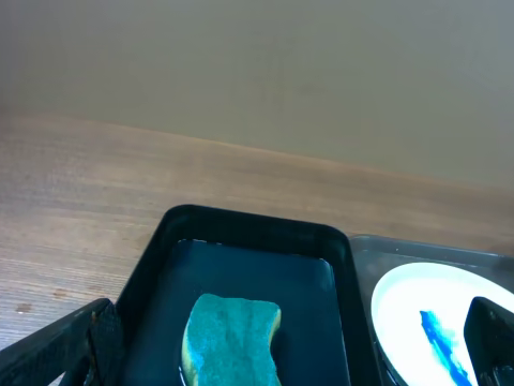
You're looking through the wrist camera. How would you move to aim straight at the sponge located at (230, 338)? left: 4.3 centimeters, then down: 12.4 centimeters
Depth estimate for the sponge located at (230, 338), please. ~24.1 centimeters
